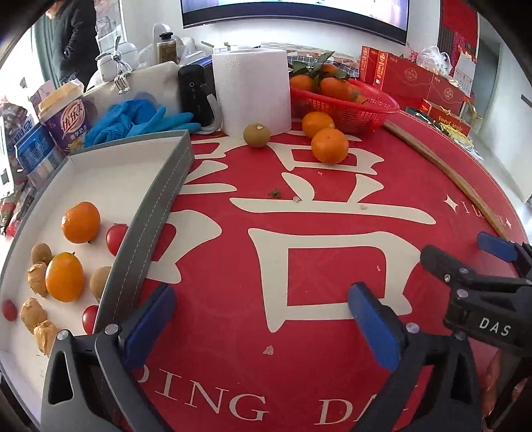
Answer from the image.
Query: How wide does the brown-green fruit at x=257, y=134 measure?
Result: Around 1.0 inches, I'd say.
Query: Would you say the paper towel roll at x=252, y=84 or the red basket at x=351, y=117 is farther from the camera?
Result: The red basket is the more distant one.
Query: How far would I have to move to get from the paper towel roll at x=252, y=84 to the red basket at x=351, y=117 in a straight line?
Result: They're about 4.5 inches apart.
